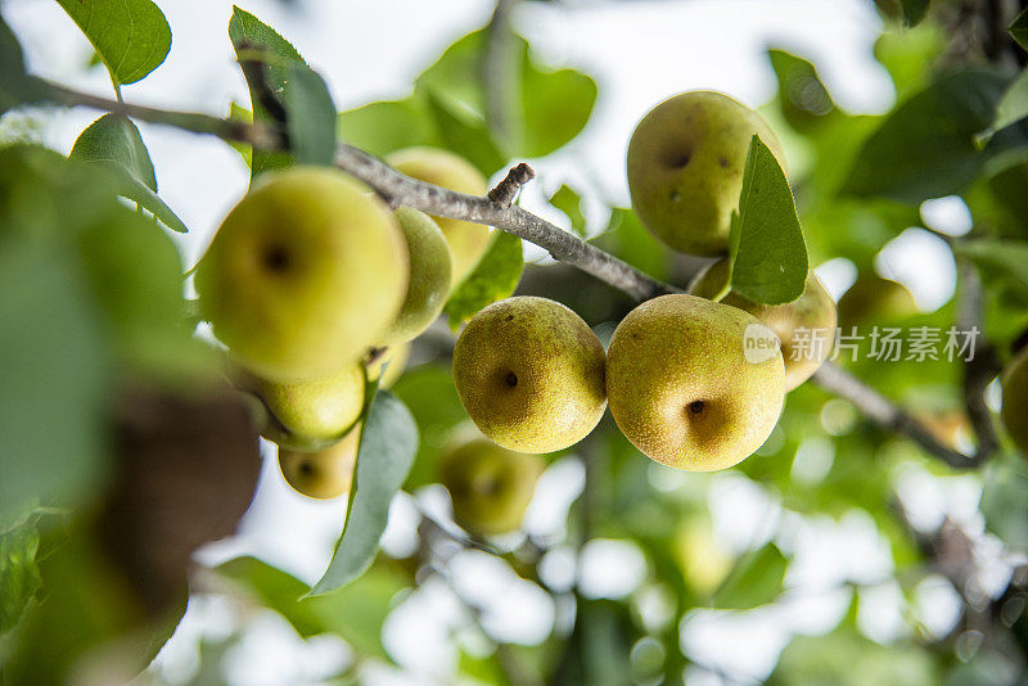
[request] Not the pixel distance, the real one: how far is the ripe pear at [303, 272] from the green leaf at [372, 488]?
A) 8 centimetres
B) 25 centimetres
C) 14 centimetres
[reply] C)
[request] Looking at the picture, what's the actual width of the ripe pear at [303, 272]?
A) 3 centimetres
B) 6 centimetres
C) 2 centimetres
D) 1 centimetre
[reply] B)
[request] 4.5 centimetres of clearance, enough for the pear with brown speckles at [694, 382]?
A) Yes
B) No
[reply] B)
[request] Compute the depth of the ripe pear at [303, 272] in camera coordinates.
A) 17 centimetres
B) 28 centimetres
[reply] B)
